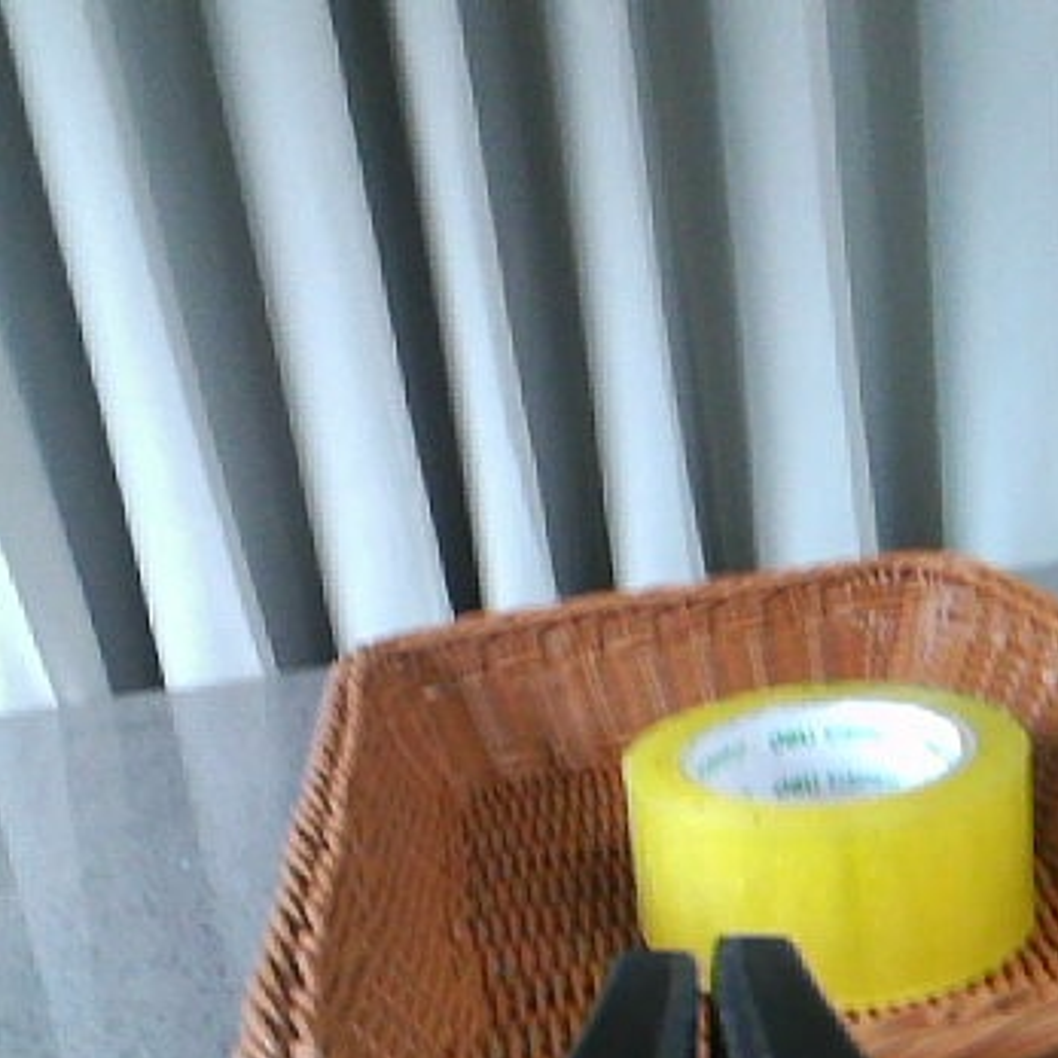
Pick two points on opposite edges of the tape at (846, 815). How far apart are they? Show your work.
Real size ~ 10.4 cm
Opposite edges: (633, 855), (1032, 837)
Apparent size = sqrt((1032 - 633)**2 + (855 - 837)**2) = 399 px
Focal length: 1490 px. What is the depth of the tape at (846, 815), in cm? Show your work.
Distance = focal length * real size / apparent size = 1490 * 10.4 / 399 = 38.8 cm
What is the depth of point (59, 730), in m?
0.710
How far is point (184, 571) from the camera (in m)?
0.749
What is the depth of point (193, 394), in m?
0.724
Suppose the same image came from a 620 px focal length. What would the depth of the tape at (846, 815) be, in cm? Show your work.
Distance = focal length * real size / apparent size = 620 * 10.4 / 399 = 16.2 cm
